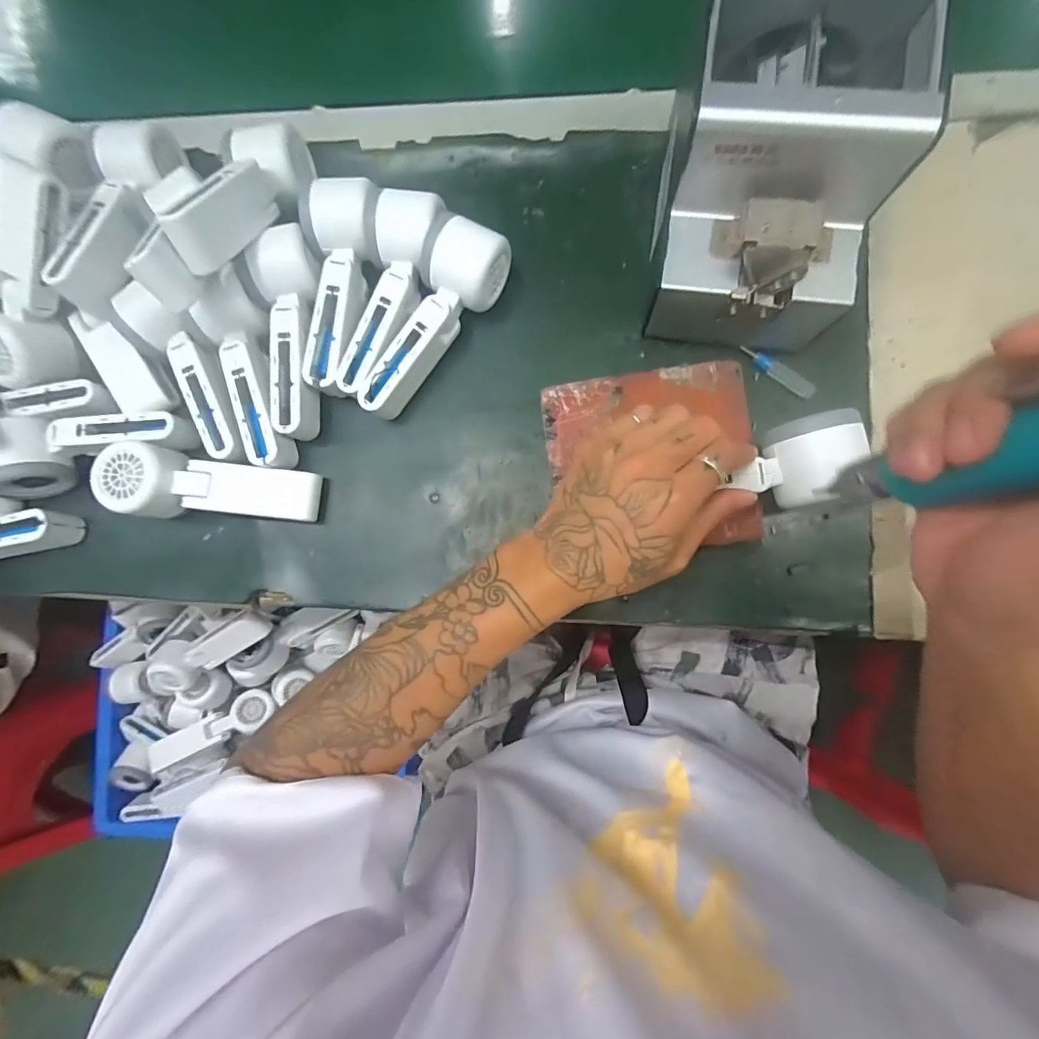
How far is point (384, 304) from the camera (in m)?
0.378
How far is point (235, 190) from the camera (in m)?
0.350
